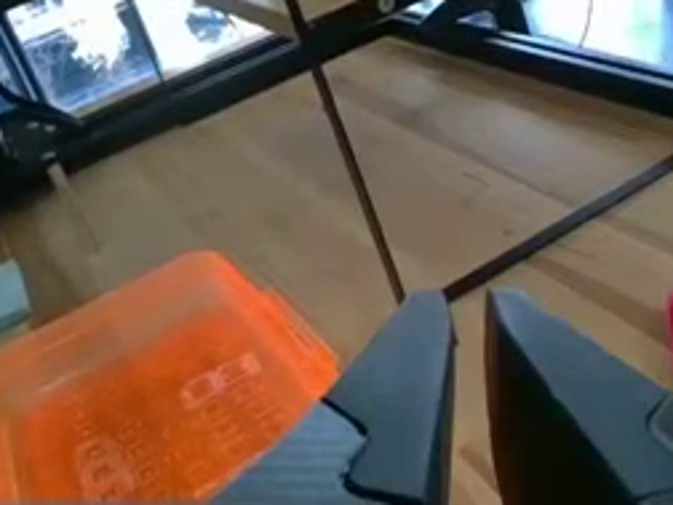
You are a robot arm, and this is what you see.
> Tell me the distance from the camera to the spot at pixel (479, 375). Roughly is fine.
Approx. 36 centimeters.
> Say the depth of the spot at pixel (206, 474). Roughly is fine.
Approx. 35 centimeters.
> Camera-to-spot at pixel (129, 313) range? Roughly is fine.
Approx. 44 centimeters.
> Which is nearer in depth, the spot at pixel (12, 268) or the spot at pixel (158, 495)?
The spot at pixel (158, 495).
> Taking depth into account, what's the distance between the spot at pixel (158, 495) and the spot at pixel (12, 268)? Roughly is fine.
Approx. 28 centimeters.
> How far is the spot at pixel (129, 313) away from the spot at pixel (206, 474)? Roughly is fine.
Approx. 12 centimeters.
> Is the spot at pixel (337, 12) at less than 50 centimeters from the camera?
Yep.
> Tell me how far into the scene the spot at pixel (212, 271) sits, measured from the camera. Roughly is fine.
Approx. 44 centimeters.
